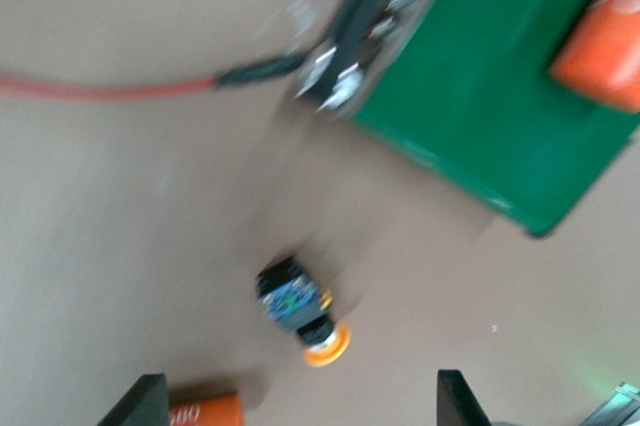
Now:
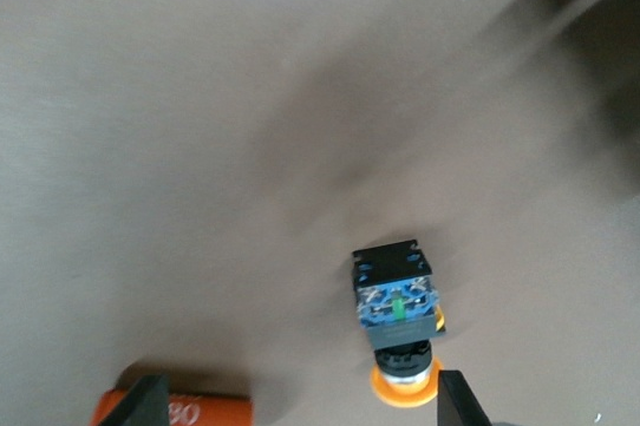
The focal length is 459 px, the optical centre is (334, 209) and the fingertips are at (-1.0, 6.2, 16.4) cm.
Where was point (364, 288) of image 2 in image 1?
[263, 297]
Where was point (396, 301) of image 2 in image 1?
[287, 299]
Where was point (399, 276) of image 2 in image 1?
[283, 283]
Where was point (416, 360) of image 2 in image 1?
[321, 330]
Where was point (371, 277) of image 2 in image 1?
[267, 289]
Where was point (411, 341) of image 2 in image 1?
[311, 320]
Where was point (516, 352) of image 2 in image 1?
[405, 302]
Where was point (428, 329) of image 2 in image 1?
[315, 310]
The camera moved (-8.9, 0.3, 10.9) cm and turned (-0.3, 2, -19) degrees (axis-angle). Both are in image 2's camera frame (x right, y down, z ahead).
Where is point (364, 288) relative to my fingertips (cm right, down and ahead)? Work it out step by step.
Match in image 1: (263, 297)
Lens distortion: small
Without the rotation = (263, 297) rotated by (0.3, -2, 19) degrees = (222, 264)
Shift in x = 222 - 364 = -142 px
Pixels from centre = 222 - 334 = -112 px
Depth = (focal length * move right - pixels from centre * move ahead) / shift = (459 * (-8.9) - (-112) * 10.9) / (-142) = (-4085.1 - (-1220.8)) / (-142) = -2864.3 / (-142) = 20.2 cm
Right of the camera = (x - centre x) * depth / focal length = (364 - 334) * 20.2 / 459 = 1.3 cm
Down from the camera = (y - centre y) * depth / focal length = (288 - 209) * 20.2 / 459 = 3.5 cm
Offset = (right, down, depth) - fingertips = (1.3, 3.5, 20.2) - (-1.0, 6.2, 16.4) = (2.3, -2.7, 3.8) cm
Between the fingers? no
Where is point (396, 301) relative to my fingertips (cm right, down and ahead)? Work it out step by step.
Match in image 1: (287, 299)
Lens distortion: small
Without the rotation = (287, 299) rotated by (0.3, -2, 19) degrees = (245, 274)
Shift in x = 245 - 396 = -151 px
Pixels from centre = 245 - 334 = -89 px
Depth = (focal length * move right - pixels from centre * move ahead) / shift = (459 * (-8.9) - (-89) * 10.9) / (-151) = (-4085.1 - (-970.1)) / (-151) = -3115 / (-151) = 20.6 cm
Right of the camera = (x - centre x) * depth / focal length = (396 - 334) * 20.6 / 459 = 2.8 cm
Down from the camera = (y - centre y) * depth / focal length = (301 - 209) * 20.6 / 459 = 4.1 cm
Offset = (right, down, depth) - fingertips = (2.8, 4.1, 20.6) - (-1.0, 6.2, 16.4) = (3.8, -2.1, 4.2) cm
Between the fingers? no
